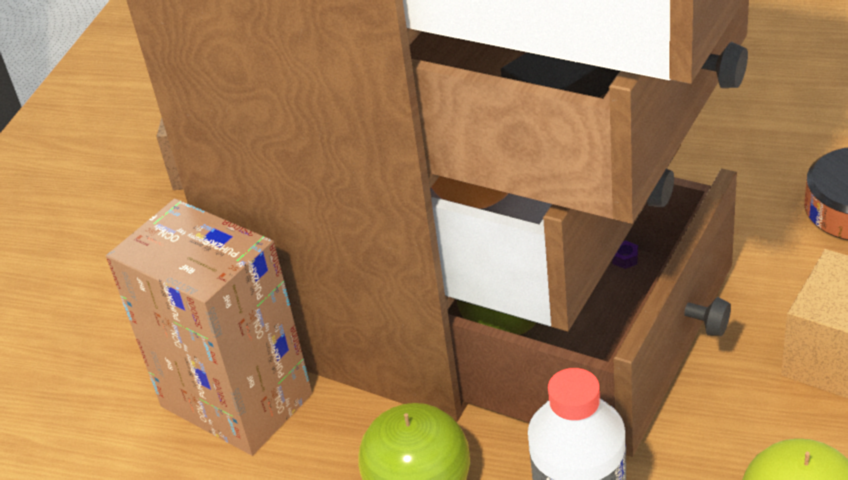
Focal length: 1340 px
Input: Which is nearer in depth, the nut located at x=628, y=258 or the spot at x=797, y=453?
Output: the spot at x=797, y=453
Input: I want to know how far the bottle located at x=576, y=432 is from the camera. Report lengths in centimeters.
Output: 79.5 cm
Input: Estimate how far from the lens the box located at x=212, y=323 is. Report lengths in centimeters.
Output: 86.8 cm
